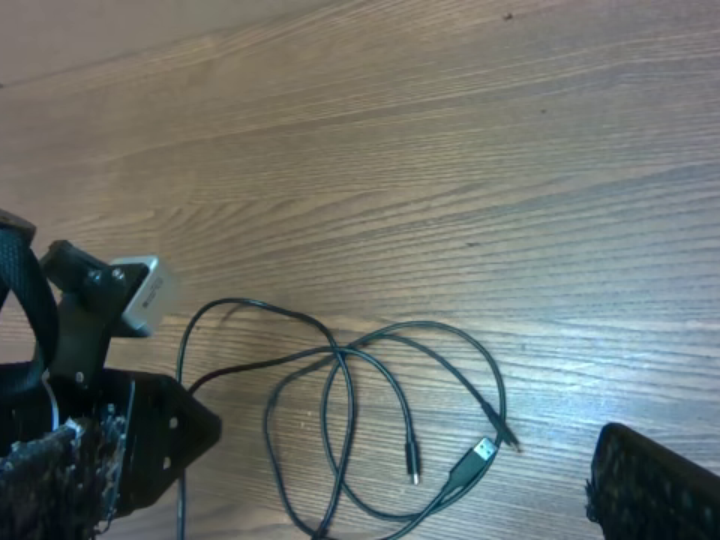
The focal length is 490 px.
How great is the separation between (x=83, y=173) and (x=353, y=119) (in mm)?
385

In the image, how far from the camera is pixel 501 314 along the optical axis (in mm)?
377

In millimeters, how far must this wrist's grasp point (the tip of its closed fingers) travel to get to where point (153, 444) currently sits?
190

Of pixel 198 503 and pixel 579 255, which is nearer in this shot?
pixel 579 255

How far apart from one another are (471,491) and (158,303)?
24.8 centimetres

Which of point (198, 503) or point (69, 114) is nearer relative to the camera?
point (198, 503)

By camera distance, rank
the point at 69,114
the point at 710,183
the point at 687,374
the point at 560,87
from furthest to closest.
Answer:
the point at 69,114 → the point at 560,87 → the point at 710,183 → the point at 687,374

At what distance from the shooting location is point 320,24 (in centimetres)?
55.9

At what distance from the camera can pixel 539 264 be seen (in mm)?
379

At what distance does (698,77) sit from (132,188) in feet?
1.914

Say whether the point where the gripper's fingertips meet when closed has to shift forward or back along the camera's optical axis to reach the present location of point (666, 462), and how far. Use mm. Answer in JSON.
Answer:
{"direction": "back", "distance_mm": 21}

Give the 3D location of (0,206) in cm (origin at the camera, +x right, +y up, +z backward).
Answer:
(-51.0, 9.1, -68.4)

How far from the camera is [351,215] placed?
1.500ft

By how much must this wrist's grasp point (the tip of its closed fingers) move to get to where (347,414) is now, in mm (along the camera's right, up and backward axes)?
(-10, -84, -302)

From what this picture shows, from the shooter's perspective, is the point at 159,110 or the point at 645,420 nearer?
the point at 645,420

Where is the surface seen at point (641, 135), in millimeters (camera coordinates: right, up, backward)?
(222, 106, -381)

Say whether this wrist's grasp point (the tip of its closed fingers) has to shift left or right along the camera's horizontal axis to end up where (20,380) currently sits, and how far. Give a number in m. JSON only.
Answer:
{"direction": "left", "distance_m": 0.149}

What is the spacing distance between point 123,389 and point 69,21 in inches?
24.88

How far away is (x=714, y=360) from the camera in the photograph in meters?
0.317

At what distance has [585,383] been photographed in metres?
0.341

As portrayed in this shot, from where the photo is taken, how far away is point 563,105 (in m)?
0.414

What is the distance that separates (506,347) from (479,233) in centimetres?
9.7

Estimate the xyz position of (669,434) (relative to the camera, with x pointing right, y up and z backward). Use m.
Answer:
(0.200, -0.106, -0.313)

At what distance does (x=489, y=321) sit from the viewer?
379 mm

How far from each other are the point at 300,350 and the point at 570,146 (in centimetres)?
28.7

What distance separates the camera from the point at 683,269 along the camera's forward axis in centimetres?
34.1

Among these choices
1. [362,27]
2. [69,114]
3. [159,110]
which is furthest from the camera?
[69,114]
